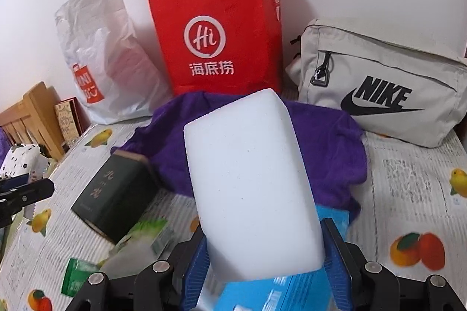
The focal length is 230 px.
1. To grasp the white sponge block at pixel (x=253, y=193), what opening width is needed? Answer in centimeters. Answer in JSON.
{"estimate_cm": 5.2}
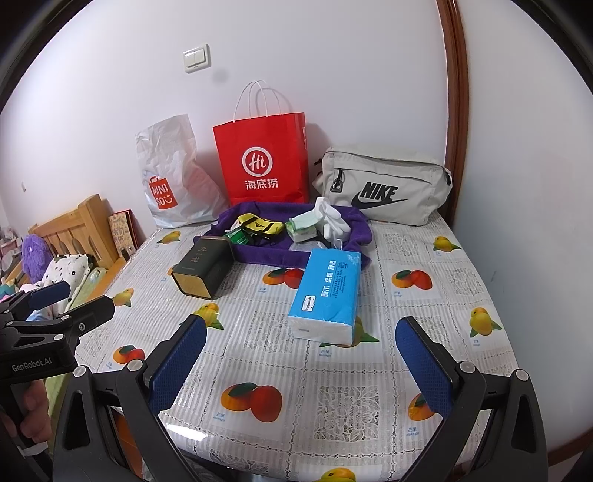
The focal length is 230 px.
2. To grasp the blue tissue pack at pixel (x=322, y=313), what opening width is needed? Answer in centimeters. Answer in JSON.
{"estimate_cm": 8.7}
